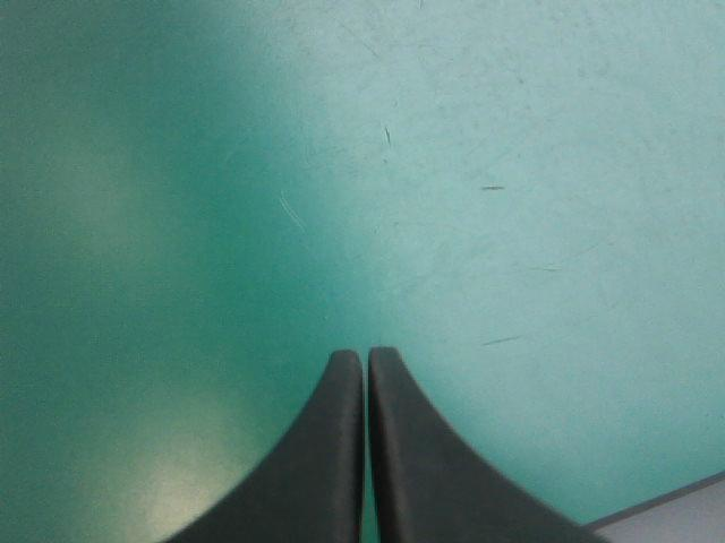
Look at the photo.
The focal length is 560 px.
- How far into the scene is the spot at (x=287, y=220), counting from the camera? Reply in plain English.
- Estimated at 22.7 cm.
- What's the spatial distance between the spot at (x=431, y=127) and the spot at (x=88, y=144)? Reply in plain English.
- Somewhere around 14.8 cm.
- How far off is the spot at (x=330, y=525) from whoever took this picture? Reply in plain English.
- Roughly 6.1 cm from the viewpoint.
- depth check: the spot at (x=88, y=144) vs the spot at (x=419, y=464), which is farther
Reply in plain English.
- The spot at (x=88, y=144).
